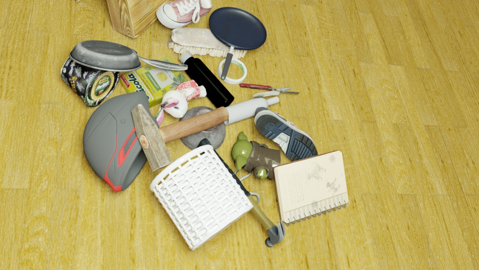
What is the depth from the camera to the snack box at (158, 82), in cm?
122.9
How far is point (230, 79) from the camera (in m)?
1.32
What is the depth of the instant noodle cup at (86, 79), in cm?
114.6
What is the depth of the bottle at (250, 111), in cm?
126.1
